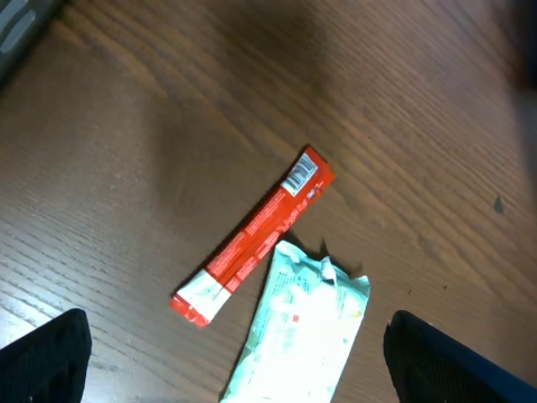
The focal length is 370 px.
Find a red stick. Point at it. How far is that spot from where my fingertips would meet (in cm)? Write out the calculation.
Where the fingertips would meet: at (232, 330), depth ≈ 9.5 cm
Red stick: at (255, 235), depth ≈ 26.3 cm
Forward = object depth - fingertip depth = 26.3 - 9.5 = 16.8 cm
Right of the fingertips ≈ 1.5 cm
Down from the fingertips ≈ -1.0 cm
Straight-line distance = √(forward² + right² + down²) = √(16.8² + 1.5² + (-1.0)²) = 16.9 cm
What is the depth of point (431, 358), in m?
0.074
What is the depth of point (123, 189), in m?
0.250
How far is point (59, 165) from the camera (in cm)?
23.9
